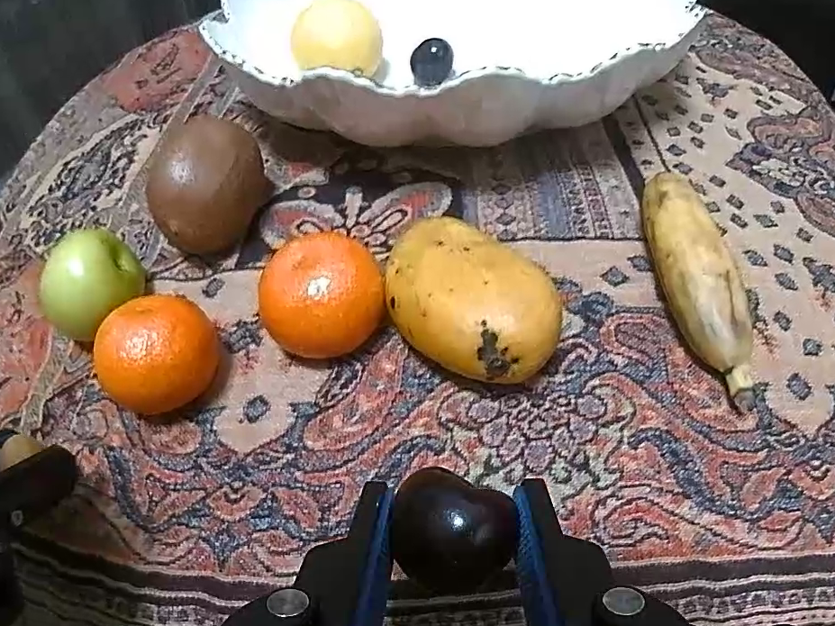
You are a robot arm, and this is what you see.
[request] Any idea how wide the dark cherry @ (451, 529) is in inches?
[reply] Approximately 1.0 inches.
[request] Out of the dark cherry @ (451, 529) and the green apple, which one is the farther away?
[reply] The green apple is farther.
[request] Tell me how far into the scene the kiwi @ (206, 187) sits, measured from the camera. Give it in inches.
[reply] Maybe 8.2 inches.
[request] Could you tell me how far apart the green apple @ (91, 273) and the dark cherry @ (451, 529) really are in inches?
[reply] The distance is about 7.1 inches.
